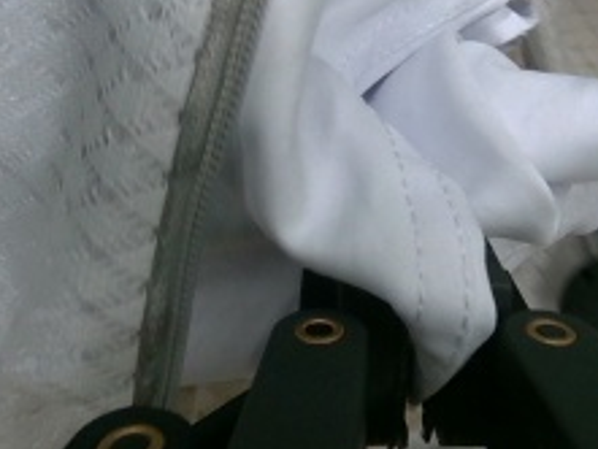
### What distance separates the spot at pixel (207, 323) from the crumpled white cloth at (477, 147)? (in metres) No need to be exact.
About 0.06 metres, straight-line.

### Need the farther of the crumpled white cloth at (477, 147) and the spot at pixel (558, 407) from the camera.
It's the crumpled white cloth at (477, 147).

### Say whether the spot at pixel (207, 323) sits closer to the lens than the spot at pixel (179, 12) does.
No.

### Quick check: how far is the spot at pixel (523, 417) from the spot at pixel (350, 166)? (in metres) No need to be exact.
Somewhere around 0.04 metres.

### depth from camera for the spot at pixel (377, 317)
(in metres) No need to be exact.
Roughly 0.08 metres.

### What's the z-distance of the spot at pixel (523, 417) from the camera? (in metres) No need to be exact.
0.06 metres or so.

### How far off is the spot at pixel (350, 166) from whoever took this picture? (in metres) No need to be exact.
It's about 0.08 metres away.

